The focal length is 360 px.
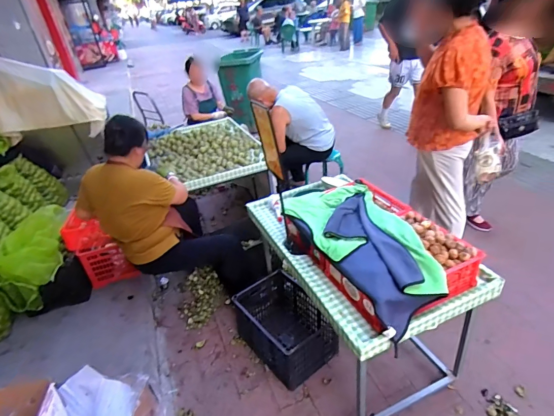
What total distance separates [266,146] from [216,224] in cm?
164.7

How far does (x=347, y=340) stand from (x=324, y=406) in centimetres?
64.5

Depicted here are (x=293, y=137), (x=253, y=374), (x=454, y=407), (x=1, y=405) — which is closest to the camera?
(x=1, y=405)

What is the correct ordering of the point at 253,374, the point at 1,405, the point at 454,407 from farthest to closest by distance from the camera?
1. the point at 253,374
2. the point at 454,407
3. the point at 1,405

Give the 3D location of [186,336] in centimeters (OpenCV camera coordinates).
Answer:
(-49.9, 70.9, 198.0)

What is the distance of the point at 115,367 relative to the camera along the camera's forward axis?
68.15 inches

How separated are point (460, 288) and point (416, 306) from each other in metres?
0.233

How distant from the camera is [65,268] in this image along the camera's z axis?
6.657 feet

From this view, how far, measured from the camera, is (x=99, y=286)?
218.0 cm

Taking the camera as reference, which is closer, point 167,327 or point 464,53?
point 464,53

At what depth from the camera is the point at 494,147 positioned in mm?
1817

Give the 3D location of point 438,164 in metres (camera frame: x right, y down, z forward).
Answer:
(0.819, -0.222, 1.814)

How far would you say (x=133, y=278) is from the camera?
84.99 inches

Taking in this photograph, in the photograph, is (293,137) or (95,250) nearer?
(95,250)

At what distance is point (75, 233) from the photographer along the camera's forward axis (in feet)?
6.931

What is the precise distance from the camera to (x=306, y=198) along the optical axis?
1758mm

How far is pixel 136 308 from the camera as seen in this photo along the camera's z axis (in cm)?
204.6

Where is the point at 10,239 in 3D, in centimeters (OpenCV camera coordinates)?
(-151.1, 18.0, 202.7)

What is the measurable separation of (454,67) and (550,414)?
58.42 inches

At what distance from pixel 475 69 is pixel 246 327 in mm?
1671

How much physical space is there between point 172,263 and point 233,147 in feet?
3.243

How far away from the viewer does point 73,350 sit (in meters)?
1.743

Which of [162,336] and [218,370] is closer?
[218,370]
